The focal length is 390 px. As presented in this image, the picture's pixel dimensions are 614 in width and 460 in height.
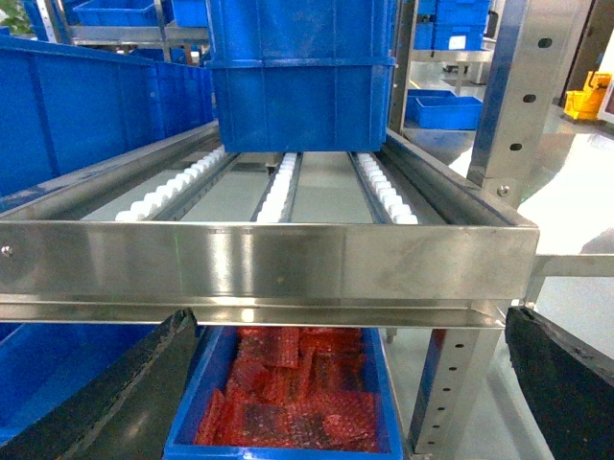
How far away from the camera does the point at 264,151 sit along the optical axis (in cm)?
75.5

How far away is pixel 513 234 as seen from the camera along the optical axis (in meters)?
0.30

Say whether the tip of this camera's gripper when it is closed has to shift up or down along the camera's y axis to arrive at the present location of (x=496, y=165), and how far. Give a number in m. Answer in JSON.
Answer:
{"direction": "up", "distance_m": 0.100}

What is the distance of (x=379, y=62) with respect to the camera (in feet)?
2.23

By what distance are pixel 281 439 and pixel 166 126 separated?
656 millimetres

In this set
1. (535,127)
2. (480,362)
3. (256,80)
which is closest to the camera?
(535,127)

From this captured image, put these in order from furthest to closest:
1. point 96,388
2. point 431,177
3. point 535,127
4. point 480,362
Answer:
point 480,362
point 431,177
point 535,127
point 96,388

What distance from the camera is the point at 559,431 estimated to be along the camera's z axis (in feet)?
0.27

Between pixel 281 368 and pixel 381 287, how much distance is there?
0.57m

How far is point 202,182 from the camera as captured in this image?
608 millimetres

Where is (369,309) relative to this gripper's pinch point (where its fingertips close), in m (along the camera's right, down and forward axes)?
(0.041, 0.042, 0.250)

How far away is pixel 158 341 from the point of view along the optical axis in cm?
8.4

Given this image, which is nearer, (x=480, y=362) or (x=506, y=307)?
(x=506, y=307)

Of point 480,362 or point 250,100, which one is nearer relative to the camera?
point 480,362

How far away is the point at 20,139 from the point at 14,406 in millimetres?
658

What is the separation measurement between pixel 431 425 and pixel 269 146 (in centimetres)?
58.8

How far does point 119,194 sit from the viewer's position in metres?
0.53

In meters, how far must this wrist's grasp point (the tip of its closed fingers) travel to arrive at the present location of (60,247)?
0.30

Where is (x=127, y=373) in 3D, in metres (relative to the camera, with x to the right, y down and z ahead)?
(-0.036, 0.026, 0.074)

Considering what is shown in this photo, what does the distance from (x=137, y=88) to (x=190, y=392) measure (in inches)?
21.50

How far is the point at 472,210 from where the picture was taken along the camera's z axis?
39.2 centimetres

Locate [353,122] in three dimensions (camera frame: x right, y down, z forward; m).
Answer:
(0.075, -0.221, 0.734)

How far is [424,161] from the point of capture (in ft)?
1.88

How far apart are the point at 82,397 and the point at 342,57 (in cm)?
71.5

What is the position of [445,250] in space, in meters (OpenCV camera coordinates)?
(0.104, 0.010, 0.307)

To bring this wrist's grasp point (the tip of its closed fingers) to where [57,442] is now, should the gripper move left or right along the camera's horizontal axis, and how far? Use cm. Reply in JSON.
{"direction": "left", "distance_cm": 4.9}

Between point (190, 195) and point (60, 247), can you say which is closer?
point (60, 247)
